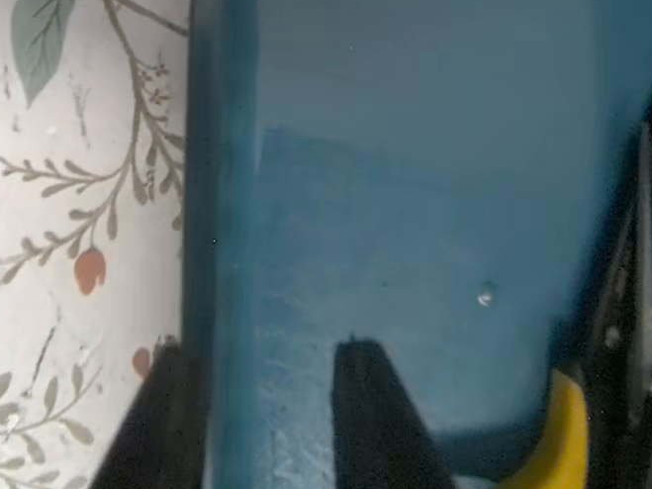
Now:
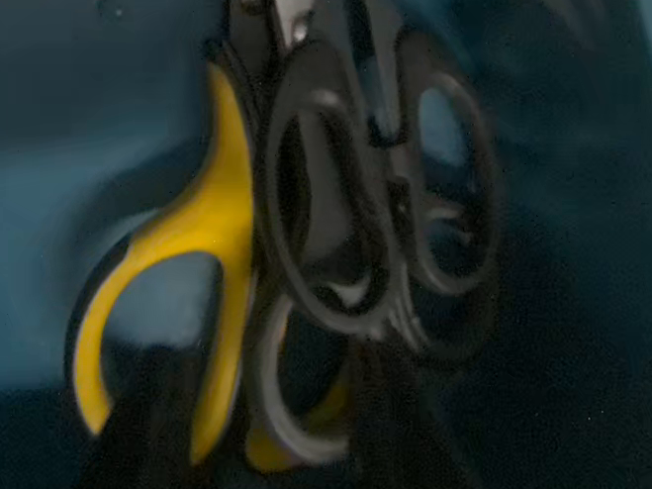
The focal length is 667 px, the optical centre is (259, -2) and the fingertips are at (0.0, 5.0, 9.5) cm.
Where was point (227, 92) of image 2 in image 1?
[579, 408]
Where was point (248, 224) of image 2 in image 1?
out of view
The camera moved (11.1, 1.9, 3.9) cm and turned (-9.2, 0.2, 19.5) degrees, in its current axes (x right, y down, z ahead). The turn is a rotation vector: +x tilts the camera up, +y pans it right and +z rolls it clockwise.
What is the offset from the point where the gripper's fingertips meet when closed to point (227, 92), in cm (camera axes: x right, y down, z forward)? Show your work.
In image 1: (579, 408)
Lens distortion: small
With the camera's turn undone = (579, 408) rotated by (9.2, -0.2, -19.5) degrees = (648, 157)
Shift in x = 648 - 227 = 421 px
Pixels from centre = 648 - 259 = 389 px
Depth = (focal length * move right - pixels from centre * move ahead) / shift = (667 * 11.1 - 389 * 3.9) / 421 = (7403.7 - 1517.1) / 421 = 5886.6 / 421 = 14.0 cm
Right of the camera ≈ -0.7 cm
Down from the camera ≈ 1.8 cm
From the fingertips = (right, down, depth) - fingertips = (-0.7, 1.8, 14.0) - (0.0, 5.0, 9.5) = (-0.7, -3.2, 4.5) cm
Between the fingers? no
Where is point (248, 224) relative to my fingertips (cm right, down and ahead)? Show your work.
In image 1: out of view, so can't triangulate
Depth ≈ 13.7 cm
Right of the camera ≈ -0.2 cm
Down from the camera ≈ 4.3 cm
From the fingertips = (right, down, depth) - fingertips = (-0.2, 4.3, 13.7) - (0.0, 5.0, 9.5) = (-0.2, -0.7, 4.2) cm
Between the fingers? no
